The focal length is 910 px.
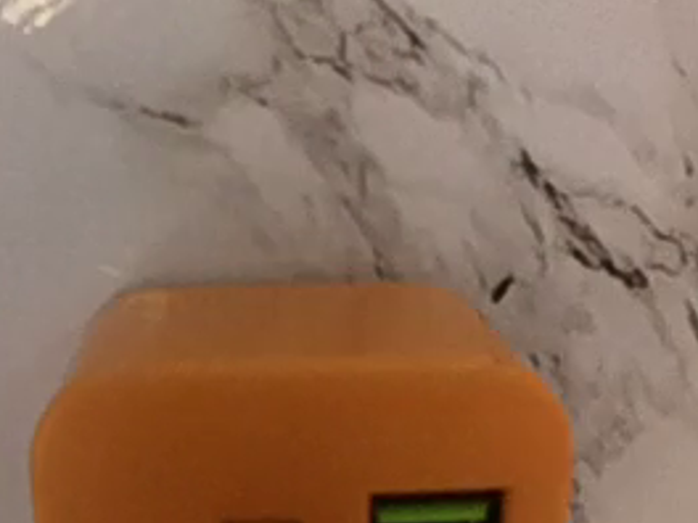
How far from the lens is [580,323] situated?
129 mm

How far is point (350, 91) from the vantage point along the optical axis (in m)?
0.111

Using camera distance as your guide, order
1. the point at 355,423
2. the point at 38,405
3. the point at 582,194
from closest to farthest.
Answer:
the point at 355,423
the point at 38,405
the point at 582,194

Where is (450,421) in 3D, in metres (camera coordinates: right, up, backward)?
(0.009, -0.014, -0.078)

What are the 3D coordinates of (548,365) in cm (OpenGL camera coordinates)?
(2.9, -1.5, -12.8)

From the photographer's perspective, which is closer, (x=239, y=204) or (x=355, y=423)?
(x=355, y=423)

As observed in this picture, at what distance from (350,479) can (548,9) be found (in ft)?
0.240

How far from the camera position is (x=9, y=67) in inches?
3.74

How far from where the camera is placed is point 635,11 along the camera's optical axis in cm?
12.5

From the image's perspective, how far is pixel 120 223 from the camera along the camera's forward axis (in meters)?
0.102

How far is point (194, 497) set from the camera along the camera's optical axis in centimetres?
7.5

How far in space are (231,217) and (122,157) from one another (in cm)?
1.5

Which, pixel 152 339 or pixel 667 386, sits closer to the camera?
pixel 152 339

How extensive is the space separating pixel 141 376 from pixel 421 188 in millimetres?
53

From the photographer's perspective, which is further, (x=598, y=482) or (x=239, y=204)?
(x=598, y=482)

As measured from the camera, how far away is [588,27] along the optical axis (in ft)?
0.401

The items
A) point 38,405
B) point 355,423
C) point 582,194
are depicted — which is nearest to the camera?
point 355,423

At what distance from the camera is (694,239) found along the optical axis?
0.135 meters

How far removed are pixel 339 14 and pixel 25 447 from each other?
0.064 m

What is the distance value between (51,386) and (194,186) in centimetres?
2.9

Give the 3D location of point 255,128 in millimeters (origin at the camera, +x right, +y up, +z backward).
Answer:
(-11, 16, -107)

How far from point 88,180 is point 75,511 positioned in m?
0.041

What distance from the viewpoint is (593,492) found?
136mm
